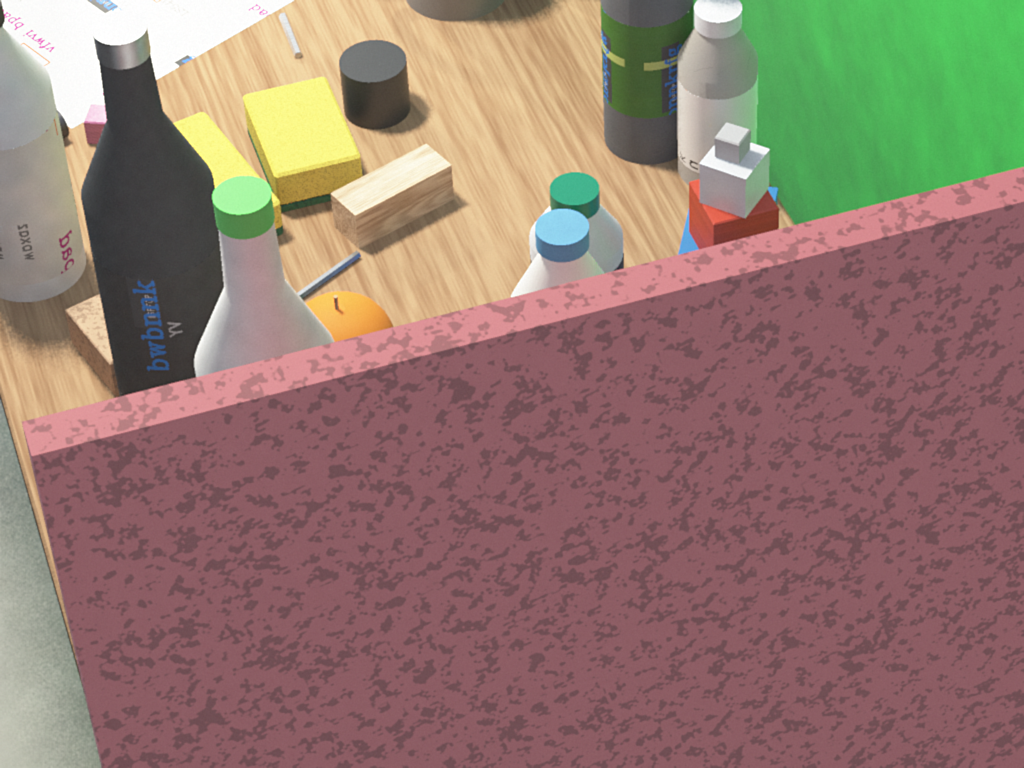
If I'm looking through this camera, how far away is point x=127, y=313? In m, please.
Answer: 1.69 m.
If I'm looking through this camera, how far away is the sponge at x=302, y=142? In m, please.
Answer: 1.92 m.
If I'm looking through this camera, how far away is the cylinder at x=374, y=84? In m, please.
Answer: 1.95 m.
If I'm looking through this camera, how far away is point x=35, y=199? In m, please.
Answer: 1.82 m.
If I'm looking through this camera, how far away is point x=294, y=95? In m, please.
Answer: 1.96 m.
